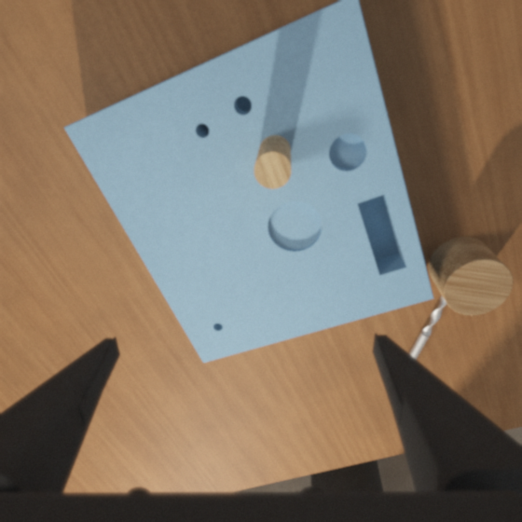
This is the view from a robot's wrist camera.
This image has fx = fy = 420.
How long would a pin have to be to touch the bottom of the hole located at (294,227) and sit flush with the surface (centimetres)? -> 0.3
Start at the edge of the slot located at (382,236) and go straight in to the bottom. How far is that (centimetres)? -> 2.1
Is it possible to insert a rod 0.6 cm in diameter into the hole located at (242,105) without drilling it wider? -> Yes.
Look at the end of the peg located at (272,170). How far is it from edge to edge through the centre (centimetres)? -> 1.9
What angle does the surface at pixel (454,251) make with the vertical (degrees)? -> 0
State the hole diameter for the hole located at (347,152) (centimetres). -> 2.2
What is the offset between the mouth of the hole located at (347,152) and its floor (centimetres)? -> 0.6
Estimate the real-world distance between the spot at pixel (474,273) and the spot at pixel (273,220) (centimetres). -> 13.5
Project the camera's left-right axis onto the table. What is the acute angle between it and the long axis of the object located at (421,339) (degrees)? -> 75
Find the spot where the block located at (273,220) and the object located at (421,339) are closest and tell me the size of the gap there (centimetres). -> 2.3
